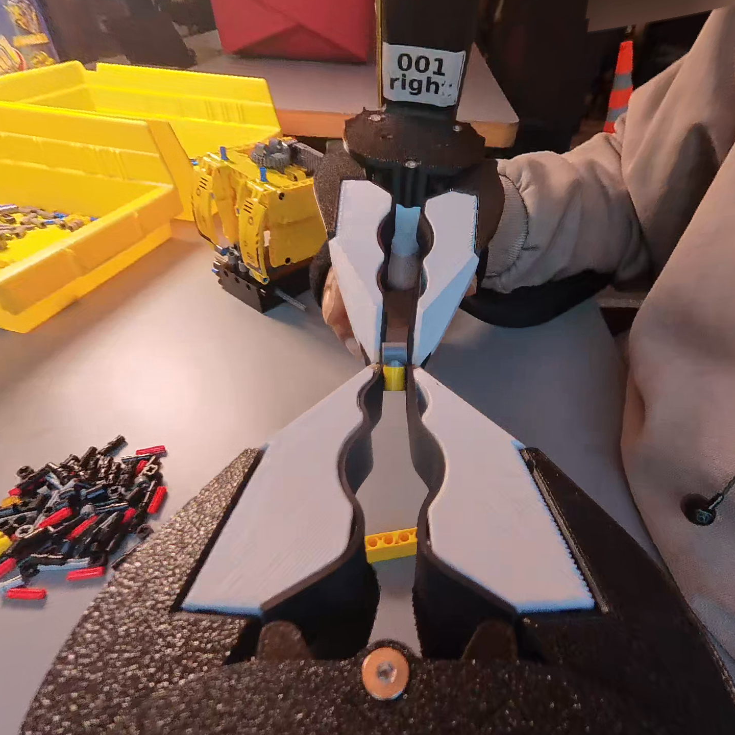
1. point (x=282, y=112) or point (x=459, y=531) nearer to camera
Point (x=459, y=531).
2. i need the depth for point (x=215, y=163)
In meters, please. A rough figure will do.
0.34 meters.
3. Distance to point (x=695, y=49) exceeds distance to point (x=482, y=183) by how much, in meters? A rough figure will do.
0.06 meters.
